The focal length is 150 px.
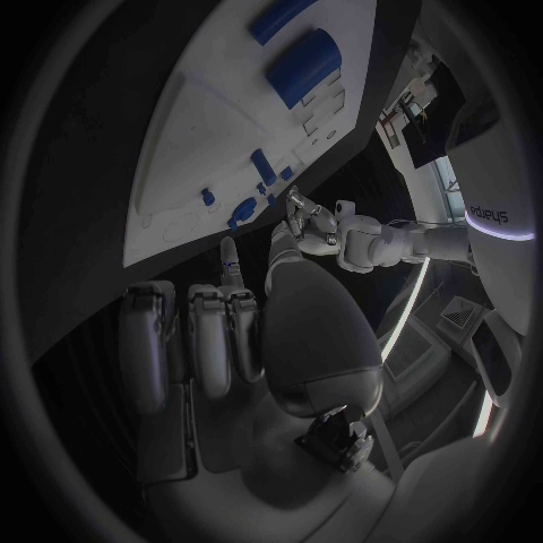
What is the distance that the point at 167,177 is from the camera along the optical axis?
0.105 meters

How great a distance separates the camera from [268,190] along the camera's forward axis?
349mm

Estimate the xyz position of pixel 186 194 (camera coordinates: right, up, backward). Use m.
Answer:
(-0.088, 0.067, -0.143)

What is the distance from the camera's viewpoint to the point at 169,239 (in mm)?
215

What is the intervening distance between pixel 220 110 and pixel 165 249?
0.705ft

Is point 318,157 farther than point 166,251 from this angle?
Yes

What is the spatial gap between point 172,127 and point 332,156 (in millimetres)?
500

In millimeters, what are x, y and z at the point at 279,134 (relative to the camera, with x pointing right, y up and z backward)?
(17, 153, -180)

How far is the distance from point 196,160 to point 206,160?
0.012 metres

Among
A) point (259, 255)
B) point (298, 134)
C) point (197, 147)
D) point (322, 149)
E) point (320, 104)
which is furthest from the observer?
point (259, 255)

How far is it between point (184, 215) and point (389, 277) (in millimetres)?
1578

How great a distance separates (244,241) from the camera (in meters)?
0.865

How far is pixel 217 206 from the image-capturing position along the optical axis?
0.817 feet

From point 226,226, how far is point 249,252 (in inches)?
19.49

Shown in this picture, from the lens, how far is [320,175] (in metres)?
0.573

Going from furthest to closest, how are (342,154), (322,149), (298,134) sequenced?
1. (342,154)
2. (322,149)
3. (298,134)

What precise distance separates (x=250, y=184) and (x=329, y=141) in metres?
0.206

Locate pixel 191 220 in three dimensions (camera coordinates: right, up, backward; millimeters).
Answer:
(-123, 66, -223)

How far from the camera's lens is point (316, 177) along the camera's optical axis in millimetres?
544

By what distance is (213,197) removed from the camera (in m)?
0.163

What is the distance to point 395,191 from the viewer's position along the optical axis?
51.18 inches

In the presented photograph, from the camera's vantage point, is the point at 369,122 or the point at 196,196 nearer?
the point at 196,196

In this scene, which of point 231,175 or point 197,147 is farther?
point 231,175
